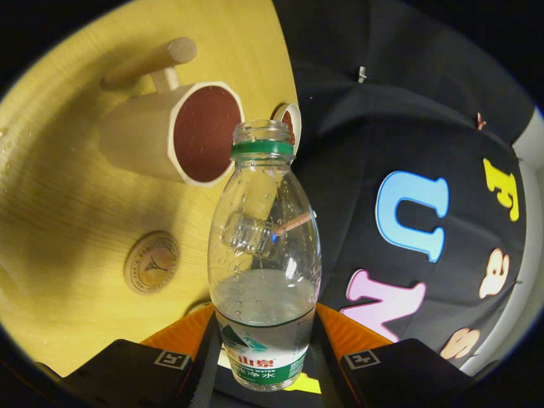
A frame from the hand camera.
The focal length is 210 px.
**Between the small round wooden coaster at <151, 262> and the black booth cloth at <409, 173>, what's closest to the camera?**
Of the small round wooden coaster at <151, 262> and the black booth cloth at <409, 173>, the one in front from the camera's view is the small round wooden coaster.

**Does the camera see point <192, 276> from a shorter distance than point <219, 282>? True or false?**
False.

**How far from point <204, 70> is the black booth cloth at <409, 173>?**
distance from the black booth cloth at <409, 173> to point <204, 70> is roughly 69.8 centimetres

**does point <204, 70> sit closer to the lens than point <385, 89> does
True or false?**
True.

**which is nearer, point <224, 201> or point <166, 310>**
Looking at point <224, 201> and point <166, 310>, what sits nearer the lens is point <224, 201>.

**What's the distance from my viewpoint to point <420, 329>?**
Point <420, 329> lies at roughly 43.0 centimetres from the camera.

**Measure how far the small round wooden coaster at <151, 262> and point <192, 276> are from each other.**
The small round wooden coaster at <151, 262> and point <192, 276> sit about 9.3 centimetres from each other.

